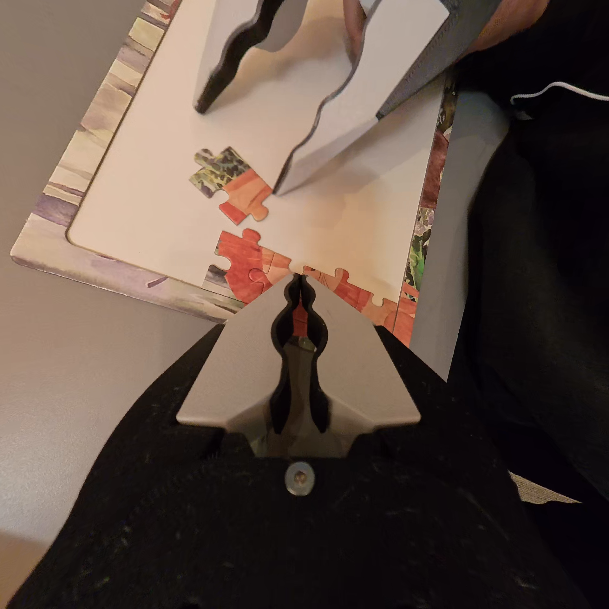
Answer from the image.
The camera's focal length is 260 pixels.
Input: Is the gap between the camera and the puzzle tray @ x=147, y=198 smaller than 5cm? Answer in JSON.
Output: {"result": false}
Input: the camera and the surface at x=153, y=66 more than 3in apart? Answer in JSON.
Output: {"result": true}
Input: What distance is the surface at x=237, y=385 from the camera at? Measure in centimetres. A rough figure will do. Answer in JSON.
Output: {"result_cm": 7}
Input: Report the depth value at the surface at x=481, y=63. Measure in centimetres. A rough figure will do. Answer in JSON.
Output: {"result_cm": 22}
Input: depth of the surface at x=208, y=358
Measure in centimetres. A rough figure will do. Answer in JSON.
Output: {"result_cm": 8}
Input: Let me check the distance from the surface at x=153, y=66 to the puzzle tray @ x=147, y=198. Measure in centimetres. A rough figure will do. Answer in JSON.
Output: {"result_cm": 7}
